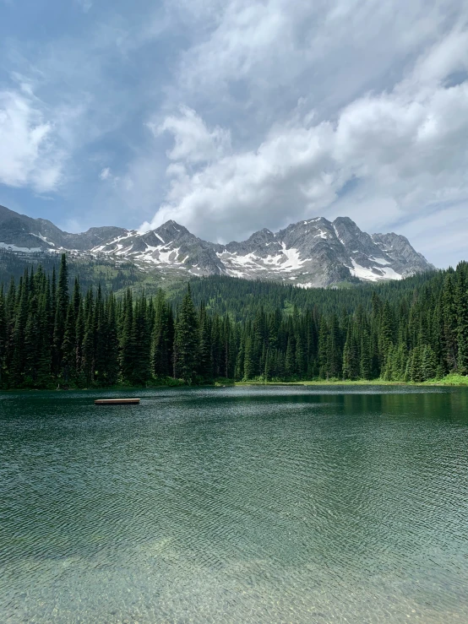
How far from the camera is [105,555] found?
1576 centimetres

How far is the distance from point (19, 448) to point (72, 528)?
19.6 meters

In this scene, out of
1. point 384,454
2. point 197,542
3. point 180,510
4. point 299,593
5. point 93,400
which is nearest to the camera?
point 299,593

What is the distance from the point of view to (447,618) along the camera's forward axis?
1136cm

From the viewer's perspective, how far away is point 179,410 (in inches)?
2445

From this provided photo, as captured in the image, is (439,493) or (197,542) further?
(439,493)

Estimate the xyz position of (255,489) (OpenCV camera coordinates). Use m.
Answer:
(1.24, 10.17, 23.56)

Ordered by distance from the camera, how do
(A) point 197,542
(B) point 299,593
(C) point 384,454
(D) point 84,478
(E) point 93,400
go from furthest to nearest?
(E) point 93,400, (C) point 384,454, (D) point 84,478, (A) point 197,542, (B) point 299,593

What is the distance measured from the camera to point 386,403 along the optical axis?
71.4 m

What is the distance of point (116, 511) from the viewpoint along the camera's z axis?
20.3 meters

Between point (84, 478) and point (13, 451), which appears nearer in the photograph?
point (84, 478)

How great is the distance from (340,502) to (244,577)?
29.6 feet

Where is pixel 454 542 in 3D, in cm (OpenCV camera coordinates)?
(906, 945, 1684)

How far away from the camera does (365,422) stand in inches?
1911

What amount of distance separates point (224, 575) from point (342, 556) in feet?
15.2

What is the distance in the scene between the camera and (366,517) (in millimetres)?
19453

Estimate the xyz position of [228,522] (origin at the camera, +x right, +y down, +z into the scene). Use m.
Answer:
(-0.25, 9.62, 18.80)

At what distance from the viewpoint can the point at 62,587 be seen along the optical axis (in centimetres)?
1341

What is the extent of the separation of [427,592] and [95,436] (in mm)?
34179

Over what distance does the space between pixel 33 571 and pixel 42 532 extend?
3.71m

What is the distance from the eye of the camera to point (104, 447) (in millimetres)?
35750

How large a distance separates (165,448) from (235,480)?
449 inches

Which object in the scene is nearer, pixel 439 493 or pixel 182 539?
pixel 182 539
